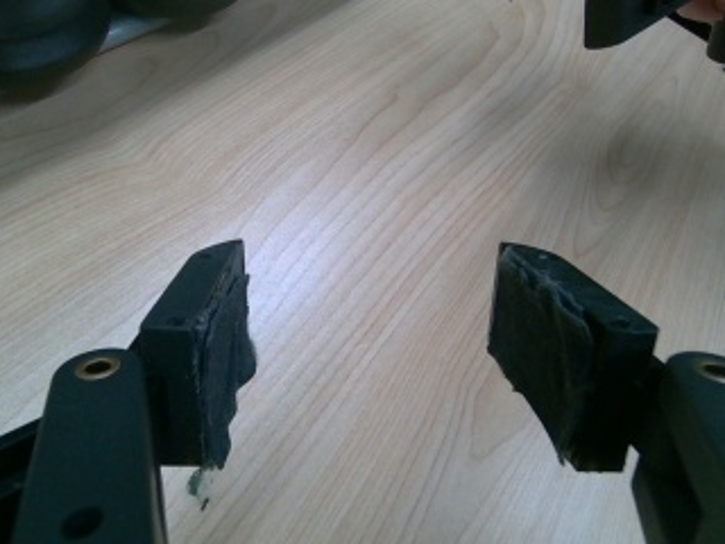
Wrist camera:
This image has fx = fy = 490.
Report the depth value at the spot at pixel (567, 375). ~8.2 centimeters
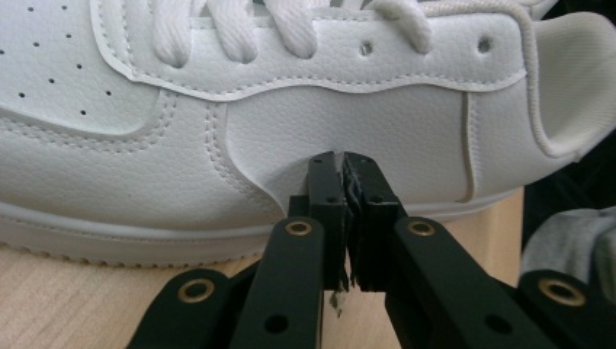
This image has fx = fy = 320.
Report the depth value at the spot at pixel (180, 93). ~7.3 centimeters
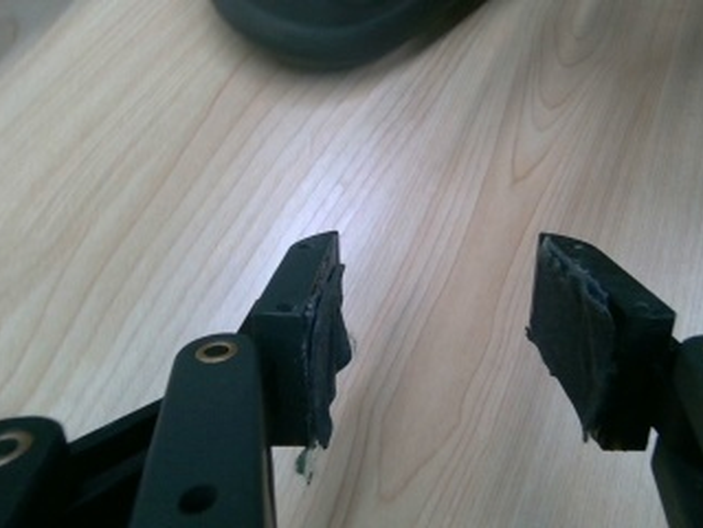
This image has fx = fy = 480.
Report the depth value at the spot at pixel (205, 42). ~21.4 centimeters
